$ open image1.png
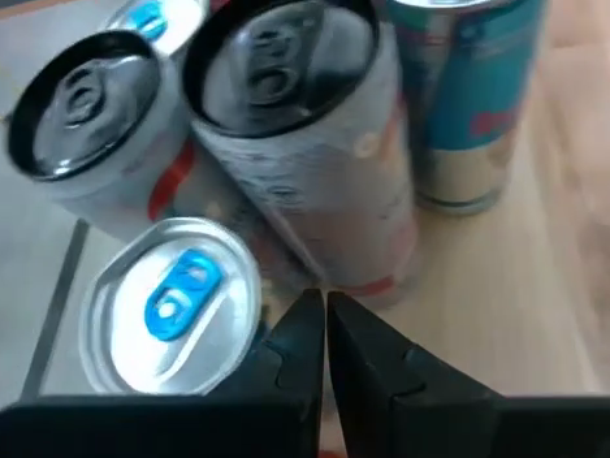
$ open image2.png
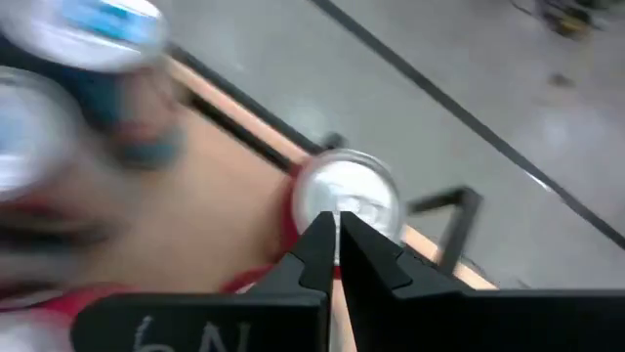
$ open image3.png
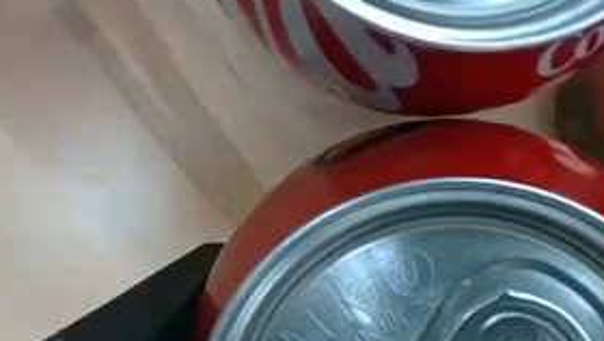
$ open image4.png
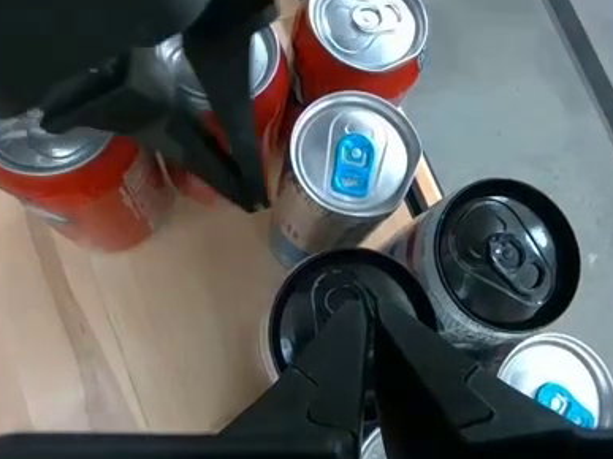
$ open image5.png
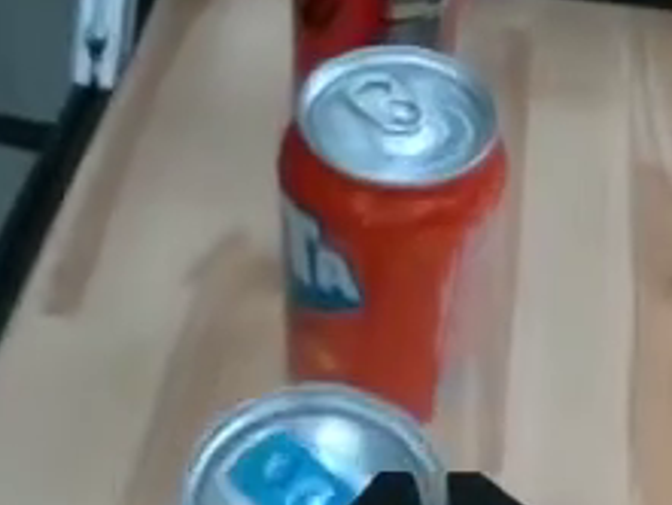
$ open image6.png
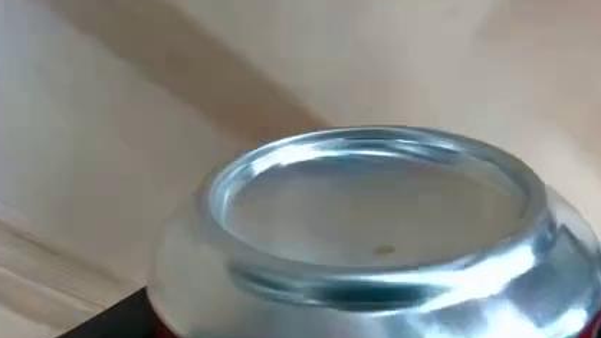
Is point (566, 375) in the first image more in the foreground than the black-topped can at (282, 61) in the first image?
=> no
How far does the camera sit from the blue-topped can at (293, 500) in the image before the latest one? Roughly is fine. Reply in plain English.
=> About 180 mm from the camera.
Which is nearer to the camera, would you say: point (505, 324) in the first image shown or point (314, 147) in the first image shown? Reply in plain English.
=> The nearer one is point (314, 147) in the first image shown.
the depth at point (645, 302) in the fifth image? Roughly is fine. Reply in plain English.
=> 384 mm, roughly.
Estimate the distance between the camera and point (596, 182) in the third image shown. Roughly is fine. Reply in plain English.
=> It's about 75 mm away.
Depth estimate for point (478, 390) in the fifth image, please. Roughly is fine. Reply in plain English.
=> It's 356 mm away.
